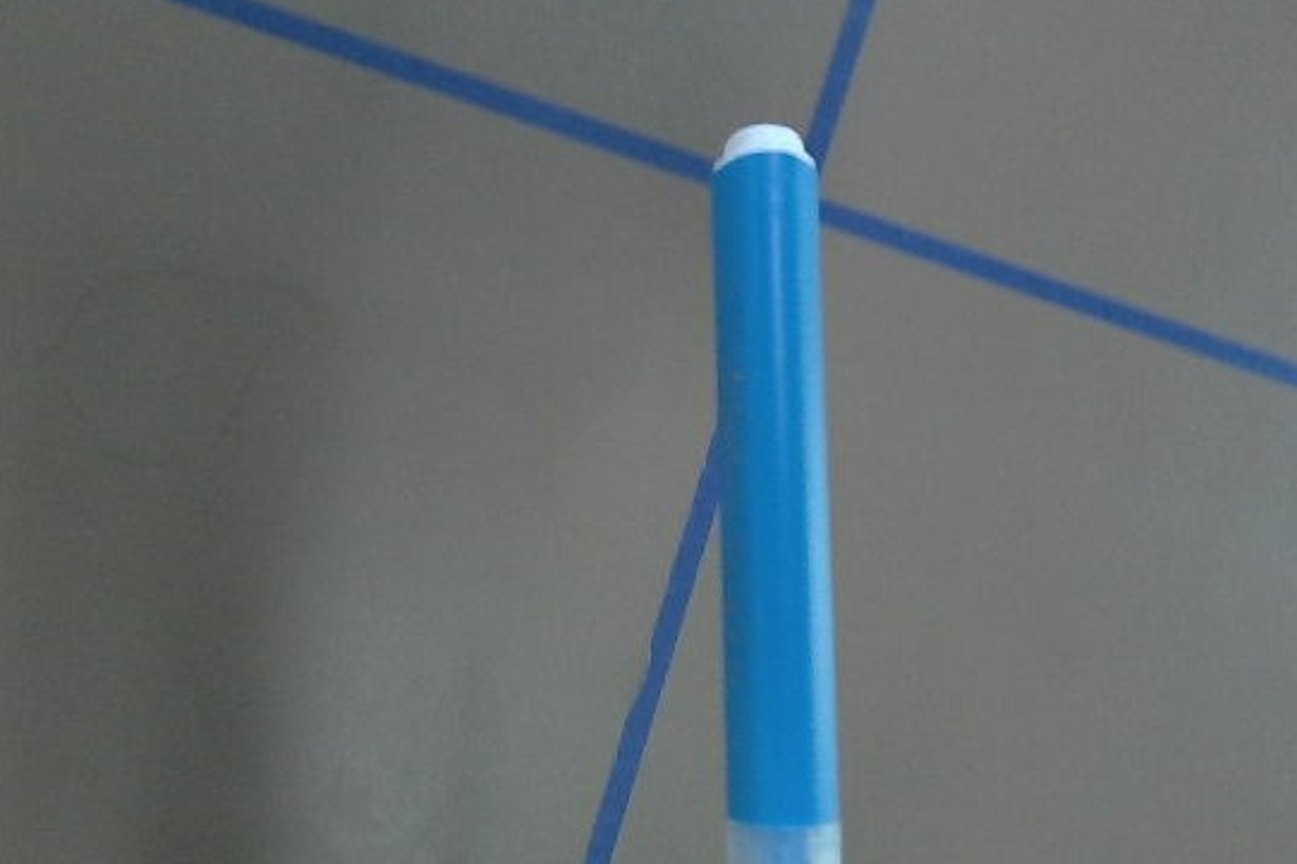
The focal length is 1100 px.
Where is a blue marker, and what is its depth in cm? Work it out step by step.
Location: (778, 621)
Endpoints: (724, 583), (829, 580)
Size in pixels = √((829 - 724)² + (583 - 580)²) = 105 px
Real size ≈ 1.4 cm
Depth = focal length × real size / size in pixels = 1100 × 1.4 / 105 = 14.7 cm
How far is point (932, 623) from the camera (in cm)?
44.3
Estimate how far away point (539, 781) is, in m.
0.41
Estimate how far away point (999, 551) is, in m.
0.45
